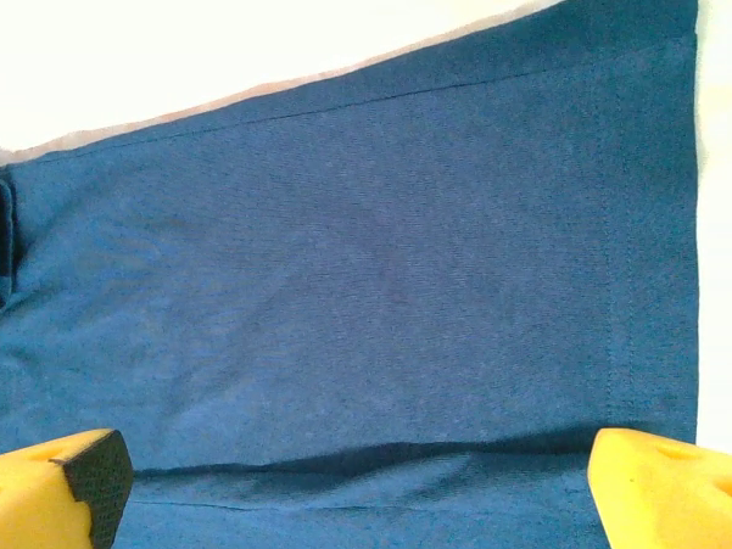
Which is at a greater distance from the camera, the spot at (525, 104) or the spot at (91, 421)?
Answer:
the spot at (91, 421)
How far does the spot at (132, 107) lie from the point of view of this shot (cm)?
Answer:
20.6 centimeters
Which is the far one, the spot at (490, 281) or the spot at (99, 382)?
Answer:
the spot at (99, 382)
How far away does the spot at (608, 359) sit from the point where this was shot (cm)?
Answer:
16.1 centimeters
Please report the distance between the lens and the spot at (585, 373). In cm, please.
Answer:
16.4 centimeters
